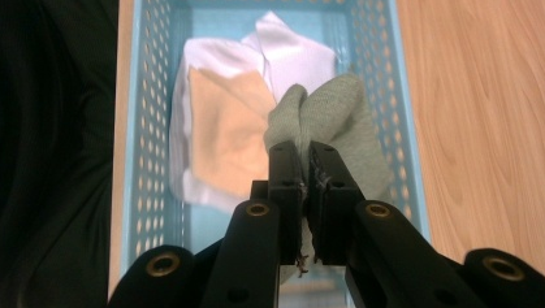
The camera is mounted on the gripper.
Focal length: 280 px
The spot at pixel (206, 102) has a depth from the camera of 250 mm.
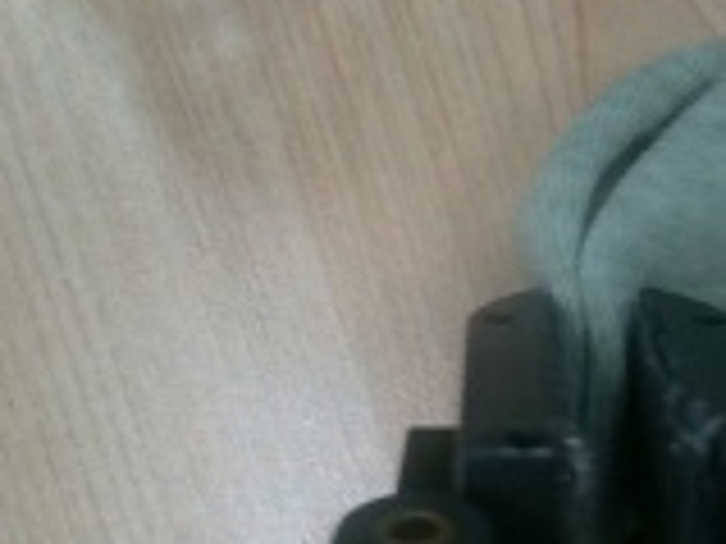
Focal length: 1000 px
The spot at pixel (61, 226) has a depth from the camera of 134 mm.
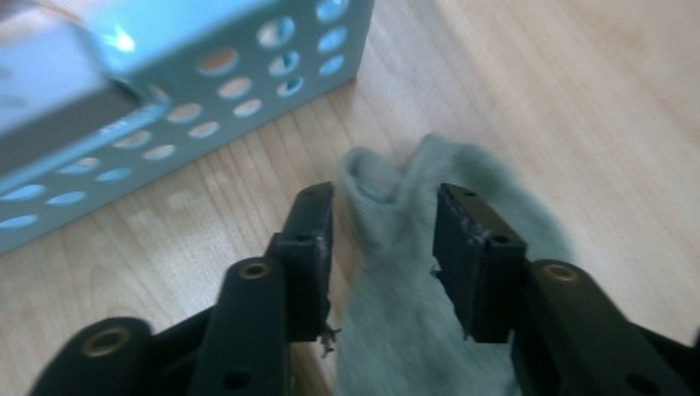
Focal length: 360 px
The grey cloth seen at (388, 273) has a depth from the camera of 106 mm.
